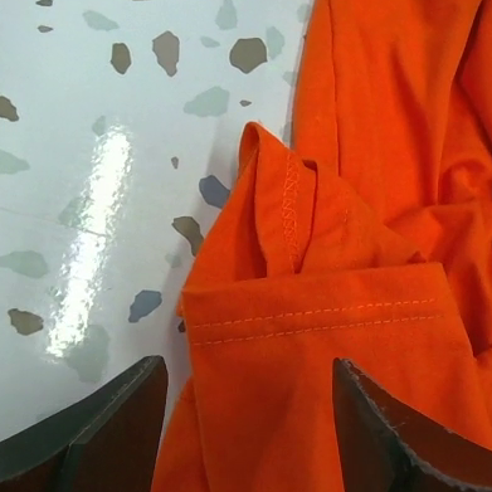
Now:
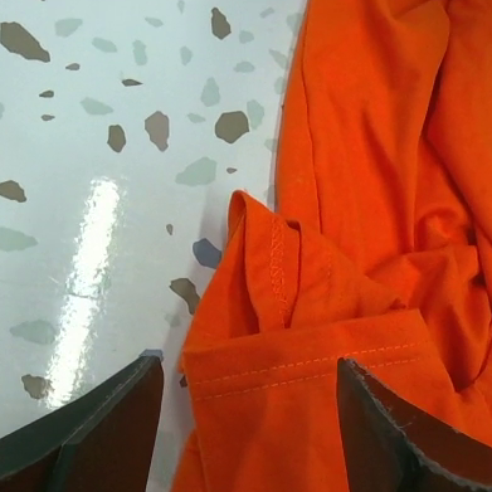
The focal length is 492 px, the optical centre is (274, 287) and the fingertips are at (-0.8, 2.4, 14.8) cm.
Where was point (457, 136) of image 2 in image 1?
out of view
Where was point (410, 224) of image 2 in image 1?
[435, 174]
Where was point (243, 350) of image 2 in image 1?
[248, 294]
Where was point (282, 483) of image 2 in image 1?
[281, 436]
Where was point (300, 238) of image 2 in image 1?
[316, 179]
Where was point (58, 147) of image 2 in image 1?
[55, 63]
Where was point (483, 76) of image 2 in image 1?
out of view
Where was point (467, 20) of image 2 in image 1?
out of view
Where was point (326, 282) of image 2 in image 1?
[342, 228]
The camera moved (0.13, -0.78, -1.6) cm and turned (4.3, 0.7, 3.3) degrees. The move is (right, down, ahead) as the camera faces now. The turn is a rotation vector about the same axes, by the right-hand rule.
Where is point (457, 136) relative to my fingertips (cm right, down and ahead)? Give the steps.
Match in image 1: out of view, so can't triangulate
Depth ≈ 27.4 cm
Right of the camera = (x − centre x) × depth / focal length = (457 − 274) × 27.4 / 492 = 10.2 cm
Down from the camera = (y − centre y) × depth / focal length = (136 − 287) × 27.4 / 492 = -8.4 cm
From the fingertips = (right, down, depth) − fingertips = (10.2, -8.4, 27.4) − (-0.8, 2.4, 14.8) = (11.0, -10.8, 12.6) cm
Is that point where the fingertips would close? no
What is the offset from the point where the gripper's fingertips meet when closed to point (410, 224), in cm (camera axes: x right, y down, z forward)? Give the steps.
Match in image 1: (435, 174)
Lens distortion: small
Without the rotation = (435, 174) rotated by (-4.3, -0.7, -3.3) degrees = (420, 204)
Disparity in y = 204 − 224 = -20 px
Pixels from centre = 204 − 287 = -83 px
Depth = (focal length × move down − pixels from centre × move ahead) / disparity = (492 × (-0.78) − (-83) × (-1.6)) / (-20) = (-383.76 − 132.8) / (-20) = -516.56 / (-20) = 25.8 cm
Right of the camera = (x − centre x) × depth / focal length = (410 − 274) × 25.8 / 492 = 7.1 cm
Down from the camera = (y − centre y) × depth / focal length = (224 − 287) × 25.8 / 492 = -3.3 cm
From the fingertips = (right, down, depth) − fingertips = (7.1, -3.3, 25.8) − (-0.8, 2.4, 14.8) = (7.9, -5.7, 11.0) cm
Is that point where the fingertips would close? no
